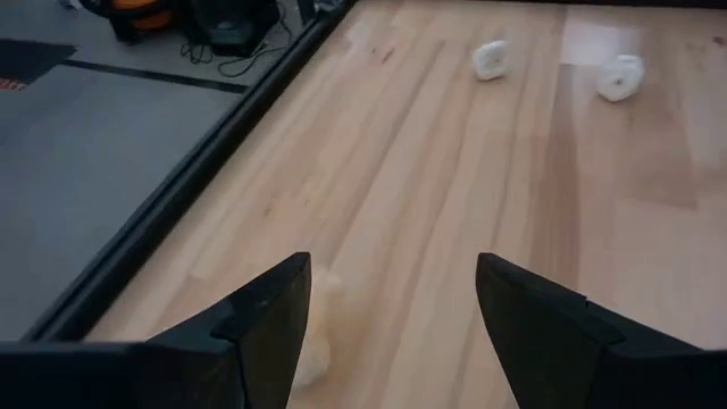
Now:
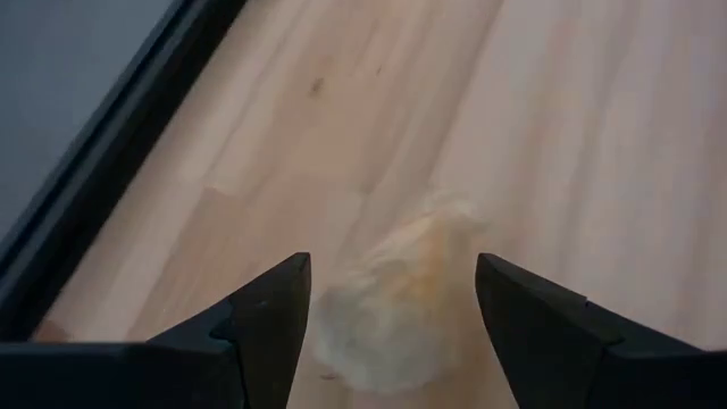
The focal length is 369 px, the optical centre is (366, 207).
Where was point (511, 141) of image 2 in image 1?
[380, 245]
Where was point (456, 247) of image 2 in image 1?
[334, 307]
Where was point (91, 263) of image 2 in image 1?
[102, 327]
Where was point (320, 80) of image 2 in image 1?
[270, 208]
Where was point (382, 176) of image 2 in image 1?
hidden
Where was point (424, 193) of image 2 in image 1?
[325, 278]
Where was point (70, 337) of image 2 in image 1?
hidden
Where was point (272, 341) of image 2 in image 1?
on the gripper
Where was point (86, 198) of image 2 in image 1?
[108, 282]
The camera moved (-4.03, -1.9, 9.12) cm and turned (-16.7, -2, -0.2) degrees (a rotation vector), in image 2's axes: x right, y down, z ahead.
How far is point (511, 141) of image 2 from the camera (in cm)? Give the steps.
Same point in image 1: (380, 245)
Lens distortion: small
Corrected for the turn = (380, 245) rotated by (16.7, 2, 0.2) degrees = (393, 137)
Disparity in x = 393 - 511 = -118 px
Pixels from centre = 393 - 366 = 27 px
Depth = (focal length * move right - pixels from centre * move ahead) / disparity = (369 * (-4.03) - 27 * 9.12) / (-118) = (-1487.07 - 246.24) / (-118) = -1733.31 / (-118) = 14.7 cm
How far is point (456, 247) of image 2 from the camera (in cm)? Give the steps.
Same point in image 1: (334, 307)
Lens distortion: small
Corrected for the turn = (334, 307) rotated by (16.7, 2, 0.2) degrees = (348, 197)
Disparity in x = 348 - 456 = -108 px
Pixels from centre = 348 - 366 = -18 px
Depth = (focal length * move right - pixels from centre * move ahead) / disparity = (369 * (-4.03) - (-18) * 9.12) / (-108) = (-1487.07 - (-164.16)) / (-108) = -1322.91 / (-108) = 12.2 cm
